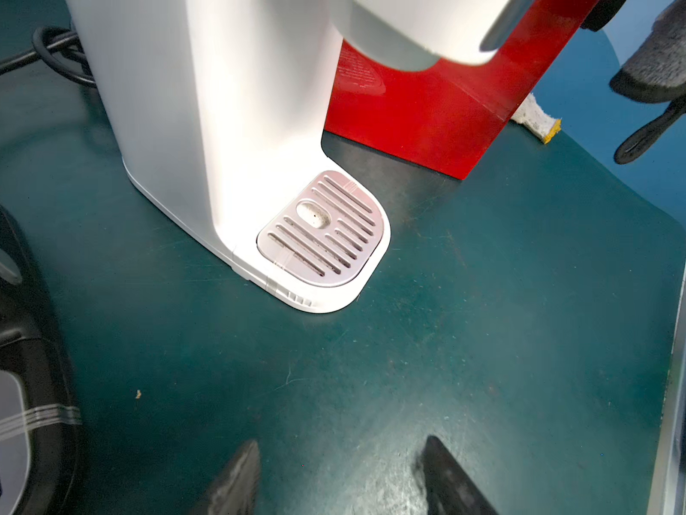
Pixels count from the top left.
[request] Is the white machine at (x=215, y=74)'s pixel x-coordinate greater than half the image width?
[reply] no
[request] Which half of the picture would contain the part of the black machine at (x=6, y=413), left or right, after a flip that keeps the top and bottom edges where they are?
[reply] right
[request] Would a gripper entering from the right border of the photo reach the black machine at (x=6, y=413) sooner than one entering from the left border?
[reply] no
